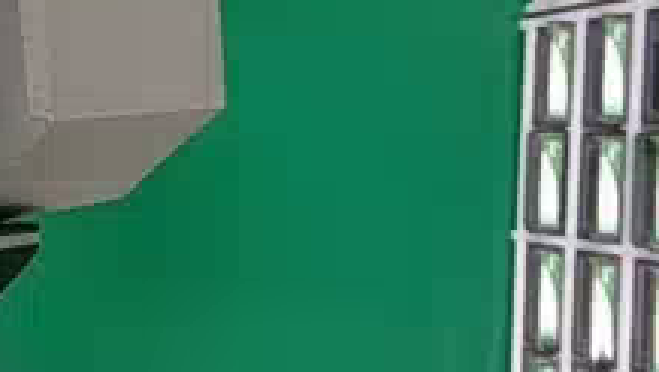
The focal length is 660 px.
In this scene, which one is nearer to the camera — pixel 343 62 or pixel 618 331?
pixel 343 62

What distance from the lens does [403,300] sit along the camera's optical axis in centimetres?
44.5

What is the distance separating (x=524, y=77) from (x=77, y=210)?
34.3cm

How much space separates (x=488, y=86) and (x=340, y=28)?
139 millimetres

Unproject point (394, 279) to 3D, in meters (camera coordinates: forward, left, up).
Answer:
(0.439, -0.043, -0.062)

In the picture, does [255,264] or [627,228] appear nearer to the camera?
[255,264]

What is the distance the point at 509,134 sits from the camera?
0.500 meters

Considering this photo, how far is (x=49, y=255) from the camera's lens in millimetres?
309

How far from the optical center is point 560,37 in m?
0.472

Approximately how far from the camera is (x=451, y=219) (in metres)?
0.468

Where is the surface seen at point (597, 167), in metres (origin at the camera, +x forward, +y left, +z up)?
(0.447, -0.180, 0.013)

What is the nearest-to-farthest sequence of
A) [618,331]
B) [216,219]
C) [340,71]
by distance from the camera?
1. [216,219]
2. [340,71]
3. [618,331]

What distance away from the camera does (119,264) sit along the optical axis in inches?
12.97

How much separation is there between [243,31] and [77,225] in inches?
5.47

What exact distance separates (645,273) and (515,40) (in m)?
0.193

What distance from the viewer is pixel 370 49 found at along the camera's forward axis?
419mm

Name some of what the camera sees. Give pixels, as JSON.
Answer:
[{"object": "hex nut", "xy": [122, 7]}]

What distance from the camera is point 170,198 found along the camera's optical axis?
344 mm
